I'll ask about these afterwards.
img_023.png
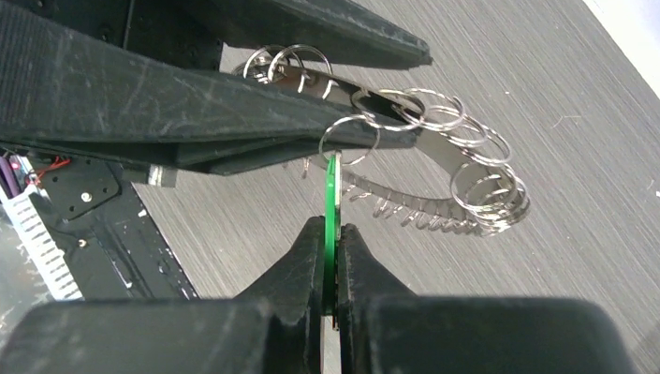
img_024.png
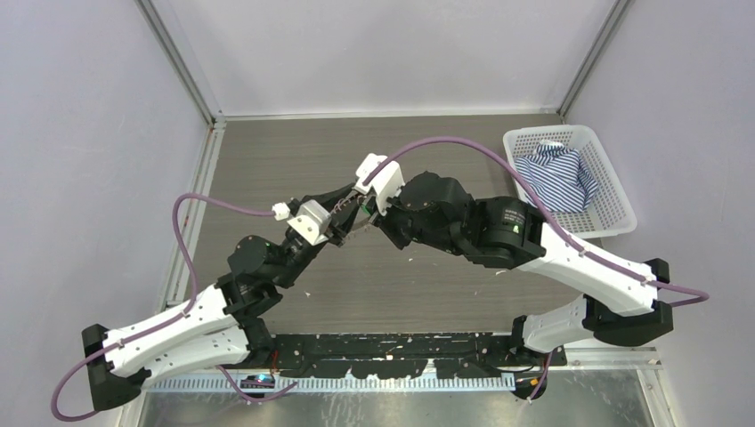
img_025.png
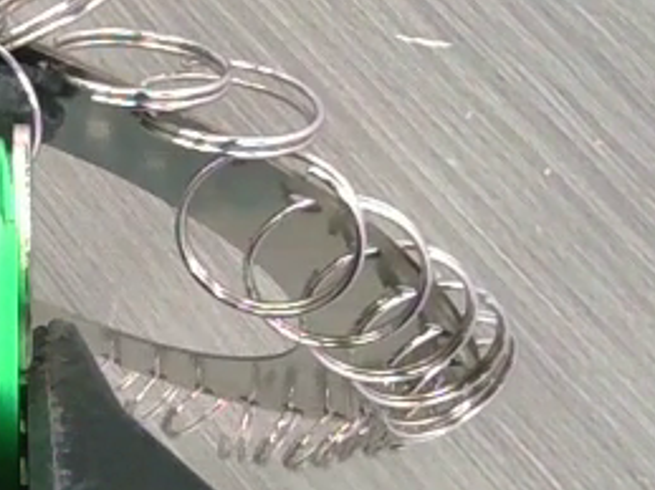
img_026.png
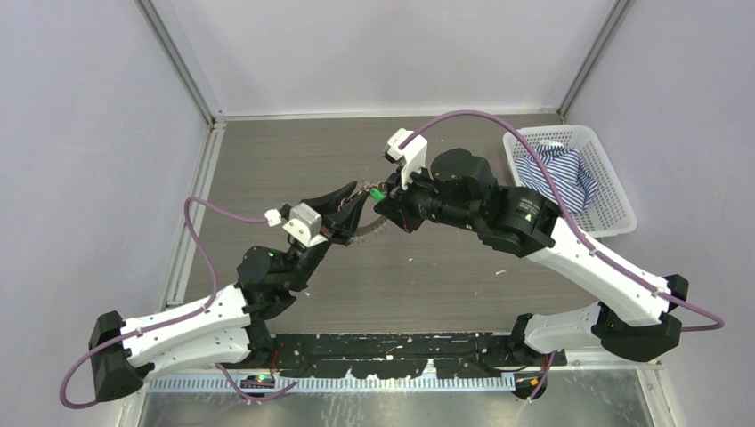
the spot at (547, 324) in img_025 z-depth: 52.2 centimeters.
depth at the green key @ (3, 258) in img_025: 11.1 centimeters.
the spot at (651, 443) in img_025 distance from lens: 51.4 centimeters.
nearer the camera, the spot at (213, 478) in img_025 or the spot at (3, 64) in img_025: The spot at (3, 64) in img_025.
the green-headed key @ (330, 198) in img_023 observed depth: 11.5 centimeters.
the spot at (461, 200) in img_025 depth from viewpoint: 53.2 centimeters.
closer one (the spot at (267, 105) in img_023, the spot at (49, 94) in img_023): The spot at (49, 94) in img_023.
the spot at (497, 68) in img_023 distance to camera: 57.5 centimeters.
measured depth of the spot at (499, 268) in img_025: 52.5 centimeters.
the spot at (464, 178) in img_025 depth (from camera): 53.4 centimeters.
